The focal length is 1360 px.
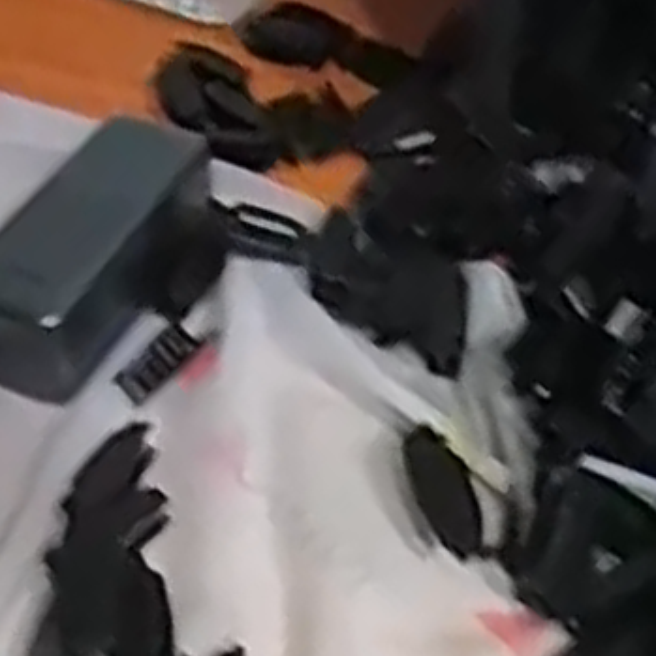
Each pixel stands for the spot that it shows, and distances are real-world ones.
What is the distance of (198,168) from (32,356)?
11.3 centimetres

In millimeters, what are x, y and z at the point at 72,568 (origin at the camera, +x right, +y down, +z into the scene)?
(-89, 84, 473)

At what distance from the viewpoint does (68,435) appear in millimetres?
519

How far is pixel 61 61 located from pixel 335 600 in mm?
407

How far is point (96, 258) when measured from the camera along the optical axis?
53.4 cm

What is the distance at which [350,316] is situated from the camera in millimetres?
570

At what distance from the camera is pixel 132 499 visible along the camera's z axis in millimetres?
493

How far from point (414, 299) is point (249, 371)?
7.9 centimetres

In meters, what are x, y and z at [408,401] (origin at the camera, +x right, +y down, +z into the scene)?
(0.031, 0.029, 0.544)

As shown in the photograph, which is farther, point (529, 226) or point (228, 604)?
point (529, 226)

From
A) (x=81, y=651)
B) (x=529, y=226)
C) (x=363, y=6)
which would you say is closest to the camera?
(x=81, y=651)

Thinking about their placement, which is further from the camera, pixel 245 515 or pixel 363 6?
pixel 363 6

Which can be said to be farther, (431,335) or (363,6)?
(363,6)

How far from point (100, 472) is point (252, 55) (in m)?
0.275

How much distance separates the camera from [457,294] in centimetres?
57.1

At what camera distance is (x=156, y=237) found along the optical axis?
57.0cm

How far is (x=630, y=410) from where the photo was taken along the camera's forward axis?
478 millimetres

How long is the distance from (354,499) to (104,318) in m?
0.132

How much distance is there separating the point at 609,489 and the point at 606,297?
0.085 metres

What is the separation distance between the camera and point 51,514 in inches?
19.32

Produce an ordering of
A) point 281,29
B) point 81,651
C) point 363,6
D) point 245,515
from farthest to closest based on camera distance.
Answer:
point 363,6 > point 281,29 > point 245,515 > point 81,651

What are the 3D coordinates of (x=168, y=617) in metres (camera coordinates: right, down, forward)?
(-0.054, 0.097, 0.458)

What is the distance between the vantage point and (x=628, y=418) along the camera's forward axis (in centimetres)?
47.8
